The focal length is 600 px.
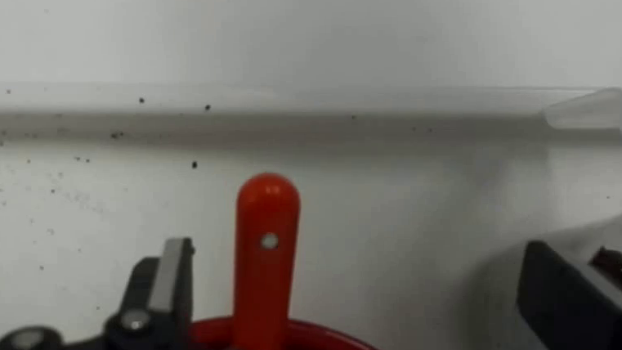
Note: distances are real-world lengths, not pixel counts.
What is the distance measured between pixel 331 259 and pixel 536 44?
12.6 centimetres

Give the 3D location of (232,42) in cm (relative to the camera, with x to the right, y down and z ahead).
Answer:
(-3.4, -5.7, 25.8)

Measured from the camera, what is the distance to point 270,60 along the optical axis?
10.17 inches

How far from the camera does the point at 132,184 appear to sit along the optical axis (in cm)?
24.2

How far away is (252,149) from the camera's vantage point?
24.8 centimetres

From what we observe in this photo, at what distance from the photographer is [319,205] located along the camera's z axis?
248mm

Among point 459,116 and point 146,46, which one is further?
point 146,46

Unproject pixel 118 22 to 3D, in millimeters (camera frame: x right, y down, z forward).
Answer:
(-84, -67, 256)

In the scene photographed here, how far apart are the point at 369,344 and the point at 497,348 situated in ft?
0.164

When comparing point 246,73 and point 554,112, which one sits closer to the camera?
point 554,112

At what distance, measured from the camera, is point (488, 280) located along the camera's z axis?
0.819 feet

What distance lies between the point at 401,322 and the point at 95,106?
147mm

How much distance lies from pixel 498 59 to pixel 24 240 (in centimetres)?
21.2

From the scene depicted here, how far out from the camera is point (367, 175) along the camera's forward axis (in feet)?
0.825

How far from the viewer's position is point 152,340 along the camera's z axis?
107mm

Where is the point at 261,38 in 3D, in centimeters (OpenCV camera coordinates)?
(-2.2, -5.9, 26.0)

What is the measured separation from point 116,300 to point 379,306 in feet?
0.350

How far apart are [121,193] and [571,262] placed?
0.167 metres

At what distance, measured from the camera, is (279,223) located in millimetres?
160

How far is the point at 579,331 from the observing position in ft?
0.456
